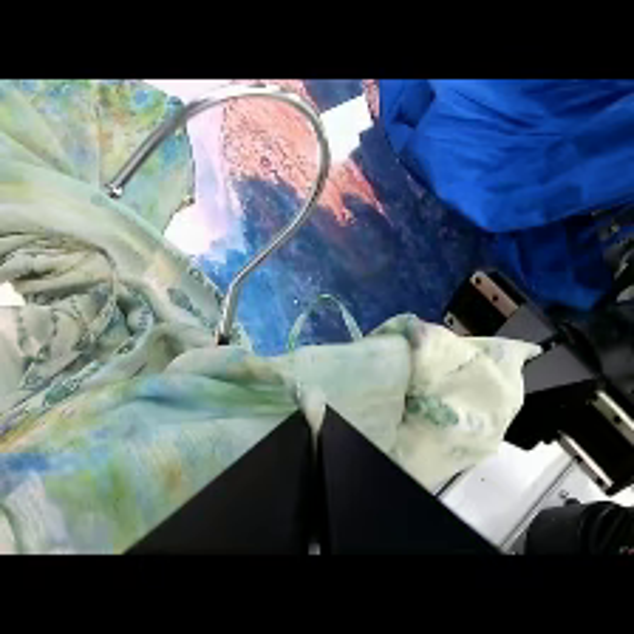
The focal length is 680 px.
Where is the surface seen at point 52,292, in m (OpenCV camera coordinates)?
(-0.202, -0.029, 0.564)

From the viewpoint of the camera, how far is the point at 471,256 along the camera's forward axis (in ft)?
2.62

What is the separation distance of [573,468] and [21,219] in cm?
61.9

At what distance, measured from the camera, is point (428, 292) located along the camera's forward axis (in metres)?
0.76

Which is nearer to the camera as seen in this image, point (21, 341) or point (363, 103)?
point (21, 341)

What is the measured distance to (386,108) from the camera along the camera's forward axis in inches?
31.86

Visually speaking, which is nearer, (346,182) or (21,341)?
(21,341)

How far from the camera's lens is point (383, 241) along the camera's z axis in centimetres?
75.3

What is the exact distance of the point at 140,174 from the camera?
2.153 ft

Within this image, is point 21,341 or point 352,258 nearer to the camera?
point 21,341

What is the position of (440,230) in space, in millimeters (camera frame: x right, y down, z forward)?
(168, -113, 792)

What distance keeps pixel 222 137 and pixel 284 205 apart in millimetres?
96

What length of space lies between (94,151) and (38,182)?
7.0 cm

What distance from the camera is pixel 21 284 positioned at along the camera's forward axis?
55.7cm

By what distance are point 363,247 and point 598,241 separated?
254mm

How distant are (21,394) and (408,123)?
50.8 centimetres

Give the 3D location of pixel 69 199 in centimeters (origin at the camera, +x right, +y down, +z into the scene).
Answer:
(-19.8, -11.2, 59.4)

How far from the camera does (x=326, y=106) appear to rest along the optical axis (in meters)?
0.79

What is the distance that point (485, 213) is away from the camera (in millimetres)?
750

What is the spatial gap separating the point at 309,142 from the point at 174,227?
0.662 feet

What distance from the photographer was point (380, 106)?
2.685ft
